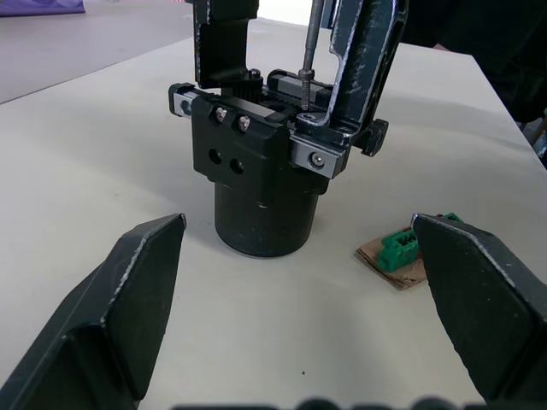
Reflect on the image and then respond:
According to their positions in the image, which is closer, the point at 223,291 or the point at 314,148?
the point at 314,148

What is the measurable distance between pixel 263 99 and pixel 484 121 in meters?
0.262

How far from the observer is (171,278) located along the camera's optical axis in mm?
91

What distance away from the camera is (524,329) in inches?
2.34

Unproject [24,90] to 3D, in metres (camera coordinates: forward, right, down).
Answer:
(0.267, -0.199, -0.089)

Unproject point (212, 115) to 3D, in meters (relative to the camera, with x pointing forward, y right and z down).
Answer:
(0.113, -0.020, -0.029)

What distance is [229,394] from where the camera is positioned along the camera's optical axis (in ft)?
0.341

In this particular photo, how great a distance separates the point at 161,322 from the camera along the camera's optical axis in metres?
0.082

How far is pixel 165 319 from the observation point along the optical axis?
3.33 inches

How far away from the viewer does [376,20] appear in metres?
0.090

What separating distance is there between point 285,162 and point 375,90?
0.117ft

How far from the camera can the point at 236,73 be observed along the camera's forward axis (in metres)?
0.140

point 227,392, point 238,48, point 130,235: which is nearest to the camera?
point 130,235

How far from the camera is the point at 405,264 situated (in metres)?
0.150

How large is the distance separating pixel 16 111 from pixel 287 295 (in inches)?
9.49

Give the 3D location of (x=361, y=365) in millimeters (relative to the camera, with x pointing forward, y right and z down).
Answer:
(115, 30, 56)

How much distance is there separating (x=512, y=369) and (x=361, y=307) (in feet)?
0.241

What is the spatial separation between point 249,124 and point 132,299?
0.205 ft

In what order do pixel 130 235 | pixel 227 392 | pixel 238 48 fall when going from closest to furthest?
pixel 130 235, pixel 227 392, pixel 238 48

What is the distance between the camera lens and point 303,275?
14.6 centimetres

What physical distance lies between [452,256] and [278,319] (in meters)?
0.070

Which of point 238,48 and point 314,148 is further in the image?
point 238,48

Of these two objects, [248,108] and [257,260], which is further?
[257,260]
